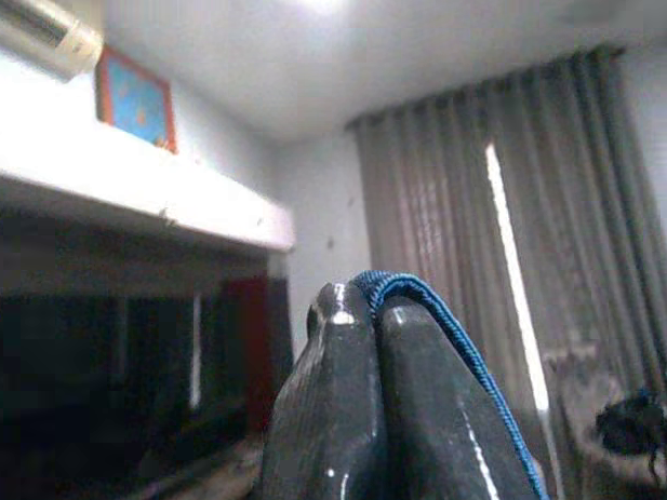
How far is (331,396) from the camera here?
6.0cm

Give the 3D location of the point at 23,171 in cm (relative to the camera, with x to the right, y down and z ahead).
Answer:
(-60.2, -15.3, 85.3)

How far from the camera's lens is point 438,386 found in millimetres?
61

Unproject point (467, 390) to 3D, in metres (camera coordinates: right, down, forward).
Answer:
(0.019, 0.020, 0.061)

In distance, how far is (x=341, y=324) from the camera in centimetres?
7.3

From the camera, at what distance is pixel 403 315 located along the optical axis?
7.5 cm

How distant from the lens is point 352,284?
0.091 m

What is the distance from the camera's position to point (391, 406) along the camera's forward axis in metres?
0.062

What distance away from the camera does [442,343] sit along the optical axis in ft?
0.228

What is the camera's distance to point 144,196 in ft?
3.591

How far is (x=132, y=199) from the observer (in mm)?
1057
